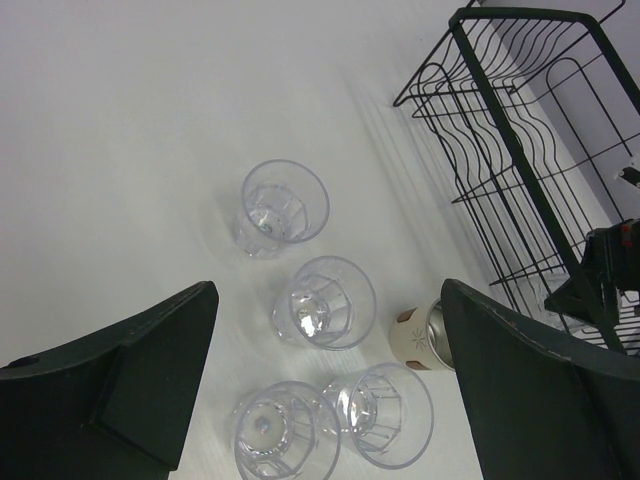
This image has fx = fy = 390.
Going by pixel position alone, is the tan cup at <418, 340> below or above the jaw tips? The tan cup at <418, 340> appears below the jaw tips in the camera image.
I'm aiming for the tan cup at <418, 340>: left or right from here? Right, judging by the image.
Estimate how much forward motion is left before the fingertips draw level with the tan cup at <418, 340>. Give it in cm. The tan cup at <418, 340>: 9.5 centimetres.
